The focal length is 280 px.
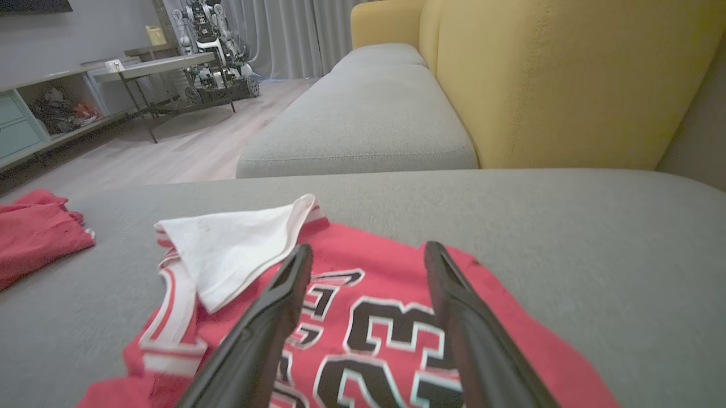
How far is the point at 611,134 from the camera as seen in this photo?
0.428 meters

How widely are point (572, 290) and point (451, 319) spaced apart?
7.64 inches

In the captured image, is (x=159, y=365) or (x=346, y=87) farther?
(x=346, y=87)

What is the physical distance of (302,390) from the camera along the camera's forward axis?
0.150m

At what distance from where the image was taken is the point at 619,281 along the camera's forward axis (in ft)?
0.708

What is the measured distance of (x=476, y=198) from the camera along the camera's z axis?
0.322 metres

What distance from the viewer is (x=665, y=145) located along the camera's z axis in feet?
1.384

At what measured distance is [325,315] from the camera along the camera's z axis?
18.7 centimetres

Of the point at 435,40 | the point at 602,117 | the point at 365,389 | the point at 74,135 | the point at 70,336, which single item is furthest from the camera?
the point at 74,135

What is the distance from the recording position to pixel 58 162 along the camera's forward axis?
1.655m

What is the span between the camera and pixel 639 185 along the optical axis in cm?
33.1

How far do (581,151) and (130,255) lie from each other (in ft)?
2.125

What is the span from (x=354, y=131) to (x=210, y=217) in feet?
1.350

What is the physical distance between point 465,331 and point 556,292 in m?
0.190

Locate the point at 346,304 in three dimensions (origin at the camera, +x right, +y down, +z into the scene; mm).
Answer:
(-12, 70, 192)

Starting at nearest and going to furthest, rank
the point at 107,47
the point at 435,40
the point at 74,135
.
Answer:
the point at 435,40 → the point at 74,135 → the point at 107,47

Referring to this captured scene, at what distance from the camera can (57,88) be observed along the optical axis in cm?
173.5

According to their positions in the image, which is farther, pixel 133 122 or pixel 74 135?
pixel 133 122

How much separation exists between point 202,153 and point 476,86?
4.699 feet

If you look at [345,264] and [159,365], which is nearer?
[159,365]

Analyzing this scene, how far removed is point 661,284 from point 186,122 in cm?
246.7

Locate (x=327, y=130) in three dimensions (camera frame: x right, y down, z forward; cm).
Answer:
(-8.0, -16.1, 63.0)

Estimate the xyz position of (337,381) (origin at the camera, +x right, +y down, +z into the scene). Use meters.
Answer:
(-0.014, 0.097, 0.150)
